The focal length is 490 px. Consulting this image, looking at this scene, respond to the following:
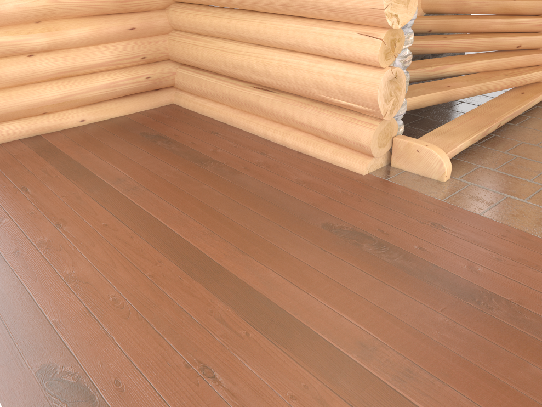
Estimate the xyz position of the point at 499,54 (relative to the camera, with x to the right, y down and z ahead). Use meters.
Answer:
(2.65, -1.73, 5.64)

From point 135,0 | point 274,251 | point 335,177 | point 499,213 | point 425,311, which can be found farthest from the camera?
point 135,0

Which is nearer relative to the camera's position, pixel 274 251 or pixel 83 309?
pixel 83 309

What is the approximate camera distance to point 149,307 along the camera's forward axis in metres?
2.67

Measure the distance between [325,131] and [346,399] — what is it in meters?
2.69

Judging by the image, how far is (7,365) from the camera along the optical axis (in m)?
2.33

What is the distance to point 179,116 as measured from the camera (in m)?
5.69

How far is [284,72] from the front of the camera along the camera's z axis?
446cm

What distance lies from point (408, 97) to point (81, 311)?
332 centimetres

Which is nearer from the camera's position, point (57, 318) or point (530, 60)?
point (57, 318)

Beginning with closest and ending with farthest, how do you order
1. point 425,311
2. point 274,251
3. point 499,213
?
point 425,311, point 274,251, point 499,213

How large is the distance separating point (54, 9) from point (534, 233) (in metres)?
4.74

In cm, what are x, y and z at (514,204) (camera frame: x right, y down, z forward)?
(181, 1, 360)

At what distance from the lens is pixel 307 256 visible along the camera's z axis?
3.08 meters

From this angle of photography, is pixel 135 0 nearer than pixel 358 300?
No

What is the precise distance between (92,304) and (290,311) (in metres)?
1.11

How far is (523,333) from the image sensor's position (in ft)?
7.99

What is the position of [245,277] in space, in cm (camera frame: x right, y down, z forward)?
(-15, 44, 289)

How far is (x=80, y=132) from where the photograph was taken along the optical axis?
5.26m

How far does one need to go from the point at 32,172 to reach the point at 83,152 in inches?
21.5

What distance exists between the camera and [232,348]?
239cm

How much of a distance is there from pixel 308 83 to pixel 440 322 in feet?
8.14

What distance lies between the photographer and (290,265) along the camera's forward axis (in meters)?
2.99
